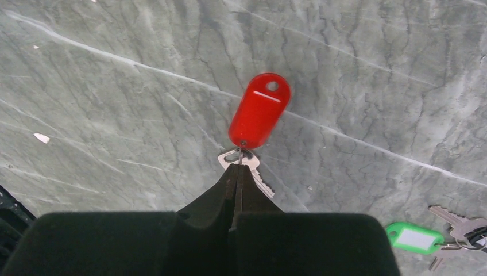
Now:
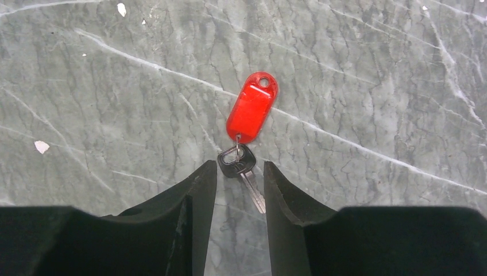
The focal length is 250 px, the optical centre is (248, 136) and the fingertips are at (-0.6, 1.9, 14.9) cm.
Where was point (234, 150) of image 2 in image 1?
[239, 150]
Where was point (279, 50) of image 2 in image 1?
[298, 39]
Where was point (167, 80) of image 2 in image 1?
[149, 78]
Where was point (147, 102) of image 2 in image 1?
[131, 101]
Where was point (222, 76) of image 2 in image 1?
[217, 74]
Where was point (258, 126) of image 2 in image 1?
[266, 133]
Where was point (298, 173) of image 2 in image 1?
[309, 170]
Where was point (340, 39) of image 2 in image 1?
[399, 21]
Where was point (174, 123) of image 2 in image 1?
[168, 123]
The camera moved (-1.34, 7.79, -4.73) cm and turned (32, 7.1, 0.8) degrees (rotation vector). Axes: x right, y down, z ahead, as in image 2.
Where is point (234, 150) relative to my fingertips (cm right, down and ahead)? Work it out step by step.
In image 1: (239, 150)
Lens distortion: small
Without the rotation = (239, 150) rotated by (-32, -7.1, -0.8) degrees = (203, 315)
Parallax in y = 315 - 150 = 165 px
Pixels from centre = 315 - 136 = 179 px
Depth = (focal length * move down - pixels from centre * move ahead) / parallax = (250 * 7.79 - 179 * (-4.73)) / 165 = (1947.5 - (-846.67)) / 165 = 2794.17 / 165 = 16.9 cm
Right of the camera = (x - centre x) * depth / focal length = (234 - 248) * 16.9 / 250 = -0.9 cm
Down from the camera = (y - centre y) * depth / focal length = (150 - 136) * 16.9 / 250 = 0.9 cm
From the fingertips = (right, down, depth) - fingertips = (-0.9, 0.9, 16.9) - (-0.6, 1.9, 14.9) = (-0.3, -1.0, 2.0) cm
If I closed now, would that point be between the fingertips? no
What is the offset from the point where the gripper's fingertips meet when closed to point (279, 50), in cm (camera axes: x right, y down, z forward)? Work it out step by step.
In image 1: (298, 39)
Lens distortion: small
Without the rotation = (298, 39) rotated by (-32, -7.1, -0.8) degrees = (264, 184)
Parallax in y = 184 - 50 = 134 px
Pixels from centre = 184 - 136 = 48 px
Depth = (focal length * move down - pixels from centre * move ahead) / parallax = (250 * 7.79 - 48 * (-4.73)) / 134 = (1947.5 - (-227.04)) / 134 = 2174.54 / 134 = 16.2 cm
Right of the camera = (x - centre x) * depth / focal length = (279 - 248) * 16.2 / 250 = 2.0 cm
Down from the camera = (y - centre y) * depth / focal length = (50 - 136) * 16.2 / 250 = -5.6 cm
From the fingertips = (right, down, depth) - fingertips = (2.0, -5.6, 16.2) - (-0.6, 1.9, 14.9) = (2.6, -7.5, 1.3) cm
If I closed now, would that point be between the fingertips? no
